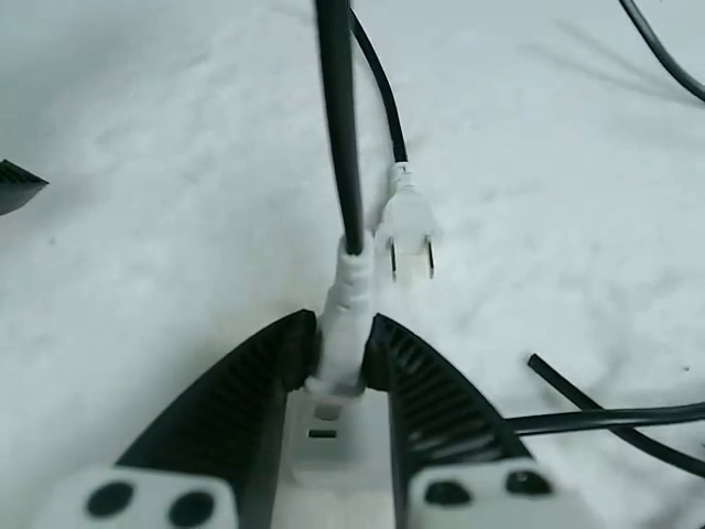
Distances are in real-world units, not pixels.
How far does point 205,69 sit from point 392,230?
5.05 inches

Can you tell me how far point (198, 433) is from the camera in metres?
0.09

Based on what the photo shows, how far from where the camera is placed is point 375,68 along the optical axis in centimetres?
22.9

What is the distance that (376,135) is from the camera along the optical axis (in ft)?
0.69

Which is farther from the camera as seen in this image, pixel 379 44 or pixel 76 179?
pixel 379 44

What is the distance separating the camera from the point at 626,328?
16.7 centimetres

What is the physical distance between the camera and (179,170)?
0.20 m

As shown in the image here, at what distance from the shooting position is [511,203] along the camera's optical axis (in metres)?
0.20

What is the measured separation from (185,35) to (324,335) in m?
0.19

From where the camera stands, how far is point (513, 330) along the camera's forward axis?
166 mm

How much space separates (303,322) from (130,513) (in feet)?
0.22

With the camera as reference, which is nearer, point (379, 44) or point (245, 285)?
point (245, 285)

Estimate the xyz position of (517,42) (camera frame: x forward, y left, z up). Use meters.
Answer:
(0.248, -0.076, 0.111)

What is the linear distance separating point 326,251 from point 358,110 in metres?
0.07

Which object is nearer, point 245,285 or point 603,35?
point 245,285

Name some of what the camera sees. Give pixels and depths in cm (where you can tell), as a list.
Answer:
- small white plug (343, 290)
- table (133, 219): 18.5 cm

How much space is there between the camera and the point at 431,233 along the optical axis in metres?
0.17

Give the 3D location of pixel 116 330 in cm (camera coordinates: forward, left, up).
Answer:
(16.3, 8.1, -2.1)
